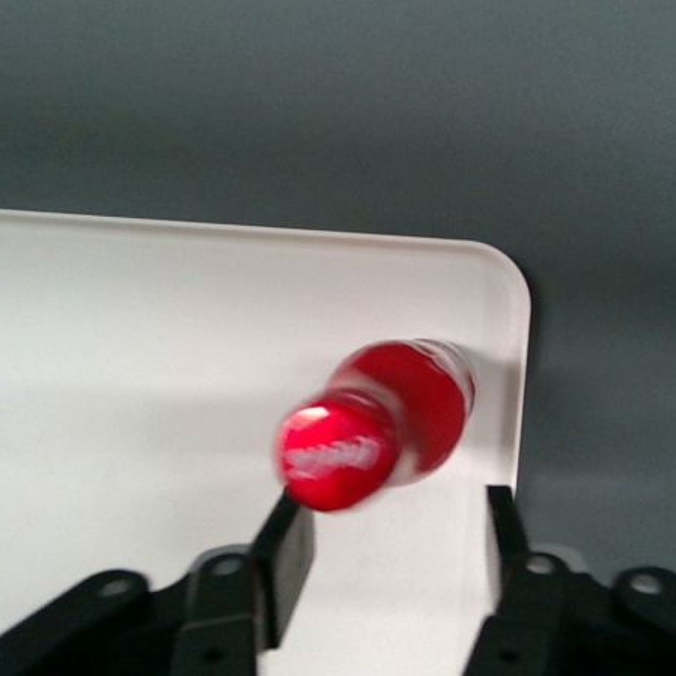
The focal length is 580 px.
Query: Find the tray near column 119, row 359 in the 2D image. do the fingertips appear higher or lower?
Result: Lower.
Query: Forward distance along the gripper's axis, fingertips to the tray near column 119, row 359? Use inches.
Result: 6.9 in.
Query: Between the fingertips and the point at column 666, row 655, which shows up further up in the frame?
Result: The fingertips.
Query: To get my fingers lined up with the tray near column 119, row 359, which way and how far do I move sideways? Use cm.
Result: Left 16.6 cm.
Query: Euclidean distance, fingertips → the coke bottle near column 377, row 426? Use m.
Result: 0.038 m.
